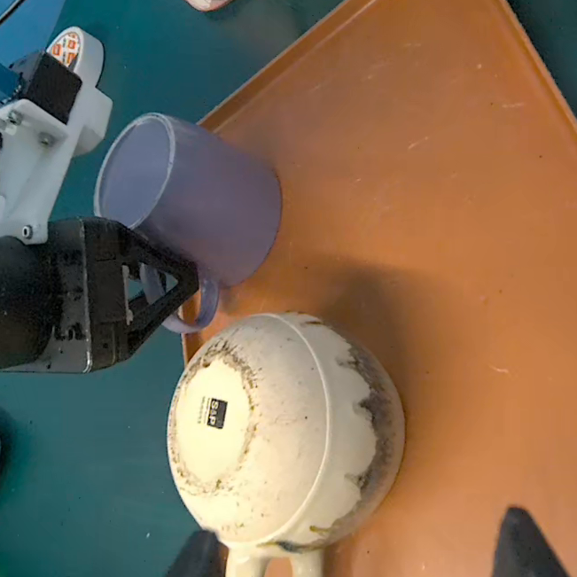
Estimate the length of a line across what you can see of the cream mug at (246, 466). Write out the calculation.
Real size ≈ 9.1 cm
Edge pixels: (168, 422), (355, 528)
Size in the image = √((355 - 168)² + (528 - 422)²) = 215 px
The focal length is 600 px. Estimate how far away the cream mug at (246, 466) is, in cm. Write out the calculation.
Depth = focal length · real size / size in the image = 600 · 9.1 / 215 = 25.4 cm
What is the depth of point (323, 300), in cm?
34.9
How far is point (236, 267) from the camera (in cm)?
37.4
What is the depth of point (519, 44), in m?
0.320
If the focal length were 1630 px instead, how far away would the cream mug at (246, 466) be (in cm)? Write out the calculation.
Depth = focal length · real size / size in the image = 1630 · 9.1 / 215 = 69.0 cm
